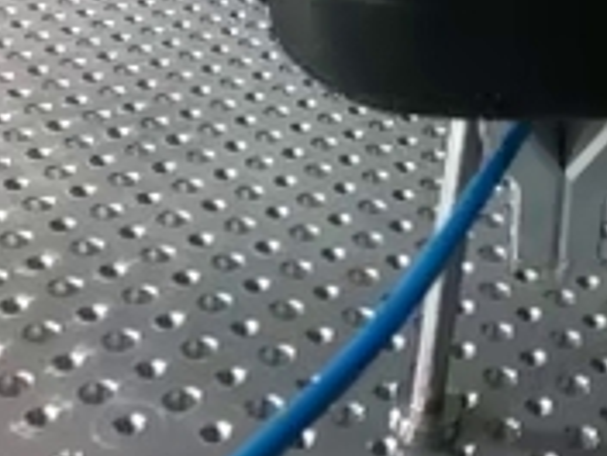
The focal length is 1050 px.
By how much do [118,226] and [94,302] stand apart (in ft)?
0.125

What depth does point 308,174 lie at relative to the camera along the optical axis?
36.6 cm

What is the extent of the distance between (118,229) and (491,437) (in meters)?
0.134

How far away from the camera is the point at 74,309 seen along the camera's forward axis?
29.5cm

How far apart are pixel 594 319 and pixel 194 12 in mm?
253

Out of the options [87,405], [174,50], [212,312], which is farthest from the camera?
[174,50]

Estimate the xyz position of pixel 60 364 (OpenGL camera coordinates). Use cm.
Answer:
(-6.0, -3.4, -27.9)

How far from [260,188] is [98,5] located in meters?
0.165

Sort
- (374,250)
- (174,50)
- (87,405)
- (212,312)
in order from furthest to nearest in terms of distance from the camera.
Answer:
(174,50) → (374,250) → (212,312) → (87,405)

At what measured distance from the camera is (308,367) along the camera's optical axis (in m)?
0.278

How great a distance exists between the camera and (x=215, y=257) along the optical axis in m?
0.320

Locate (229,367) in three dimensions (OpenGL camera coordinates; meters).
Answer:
(-0.019, -0.036, -0.277)

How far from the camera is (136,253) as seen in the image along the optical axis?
31.9cm

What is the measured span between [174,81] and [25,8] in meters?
0.088

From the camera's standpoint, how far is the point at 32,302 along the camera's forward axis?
29.7cm

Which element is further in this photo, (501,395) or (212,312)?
(212,312)

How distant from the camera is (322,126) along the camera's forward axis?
1.293 feet

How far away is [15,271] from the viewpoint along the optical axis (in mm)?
308

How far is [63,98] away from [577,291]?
20.1 cm

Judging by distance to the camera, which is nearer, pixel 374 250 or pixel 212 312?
pixel 212 312

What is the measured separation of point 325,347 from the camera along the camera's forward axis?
285mm

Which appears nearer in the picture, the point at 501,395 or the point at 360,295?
the point at 501,395

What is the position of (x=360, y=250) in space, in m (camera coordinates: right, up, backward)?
(0.017, -0.007, -0.325)
